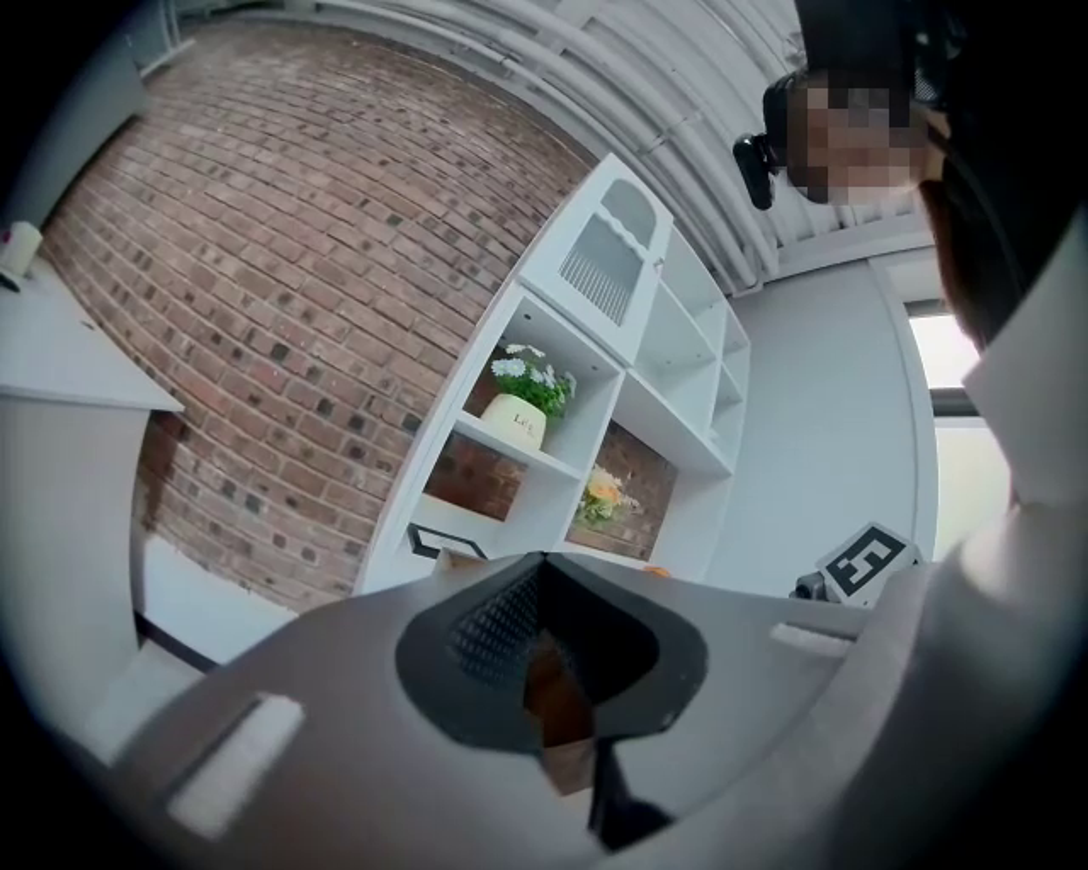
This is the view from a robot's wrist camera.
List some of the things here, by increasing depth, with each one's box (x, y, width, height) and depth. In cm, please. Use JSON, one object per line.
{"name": "potted white flower plant", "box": [481, 343, 95, 106], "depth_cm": 48.7}
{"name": "white shelf cabinet", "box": [357, 156, 393, 437], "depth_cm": 52.2}
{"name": "yellow flower bouquet", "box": [576, 466, 63, 61], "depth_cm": 54.4}

